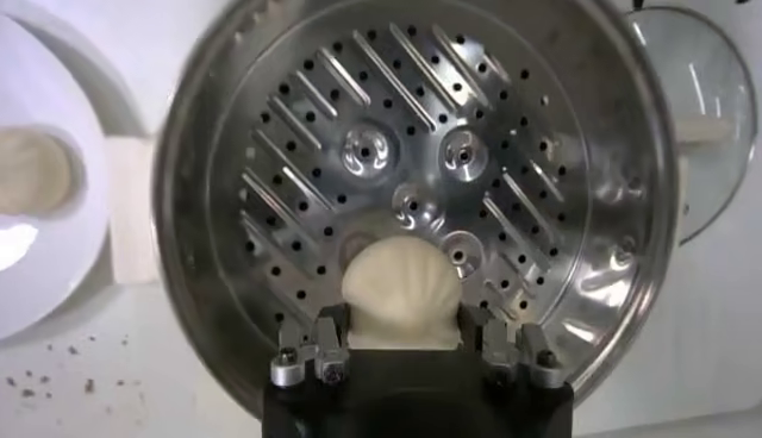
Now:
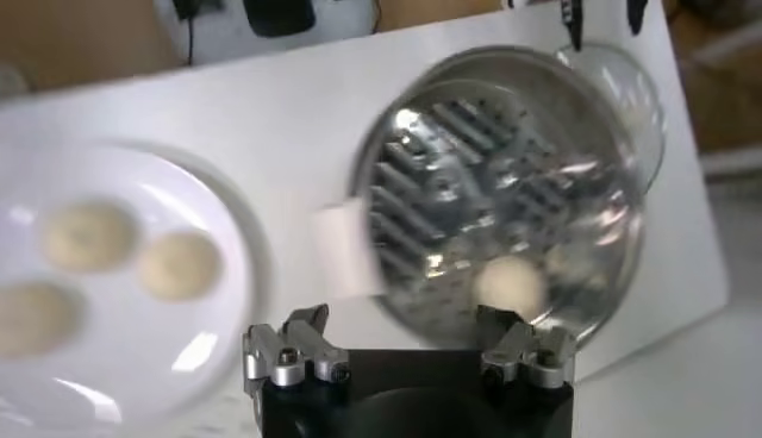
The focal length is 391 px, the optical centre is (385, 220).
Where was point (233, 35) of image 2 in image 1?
out of view
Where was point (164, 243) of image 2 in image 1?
out of view
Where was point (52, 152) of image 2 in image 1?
out of view
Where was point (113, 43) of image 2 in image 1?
out of view
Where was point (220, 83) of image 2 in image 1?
out of view
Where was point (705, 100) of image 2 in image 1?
out of view
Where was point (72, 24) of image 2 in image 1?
out of view
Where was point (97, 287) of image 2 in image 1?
out of view
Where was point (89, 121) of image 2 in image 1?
out of view
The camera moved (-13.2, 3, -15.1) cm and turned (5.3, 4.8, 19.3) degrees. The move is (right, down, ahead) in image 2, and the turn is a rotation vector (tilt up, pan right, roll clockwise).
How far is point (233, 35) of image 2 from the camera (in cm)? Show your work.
Match in image 1: out of view, so can't triangulate
Depth by eye ≈ 98.7 cm
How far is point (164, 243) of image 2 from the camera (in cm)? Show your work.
Match in image 1: out of view, so can't triangulate
Depth by eye ≈ 46.8 cm
